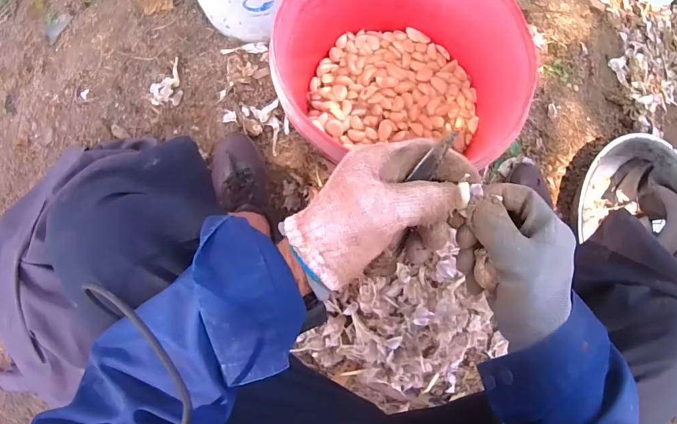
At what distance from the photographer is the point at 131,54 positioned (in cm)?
78.6

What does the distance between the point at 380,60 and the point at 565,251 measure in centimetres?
44.9

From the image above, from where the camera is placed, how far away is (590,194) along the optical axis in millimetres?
745

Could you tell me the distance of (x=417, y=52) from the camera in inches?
24.57

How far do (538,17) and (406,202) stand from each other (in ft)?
2.480

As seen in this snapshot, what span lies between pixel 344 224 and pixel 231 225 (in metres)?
0.099

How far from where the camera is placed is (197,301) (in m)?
0.281

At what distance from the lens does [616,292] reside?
0.370m

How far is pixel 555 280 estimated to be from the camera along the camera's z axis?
0.275 meters

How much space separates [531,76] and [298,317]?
1.210 feet

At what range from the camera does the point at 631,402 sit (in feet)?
0.915

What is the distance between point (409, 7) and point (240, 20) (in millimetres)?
257

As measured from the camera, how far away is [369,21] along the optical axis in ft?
2.025

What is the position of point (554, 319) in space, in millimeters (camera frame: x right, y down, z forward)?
(159, 80, 272)

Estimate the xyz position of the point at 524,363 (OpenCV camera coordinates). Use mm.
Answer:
(146, 120, 290)

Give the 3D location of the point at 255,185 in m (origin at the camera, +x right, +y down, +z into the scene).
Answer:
(-0.143, -0.045, 0.708)

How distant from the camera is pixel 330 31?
61.0cm
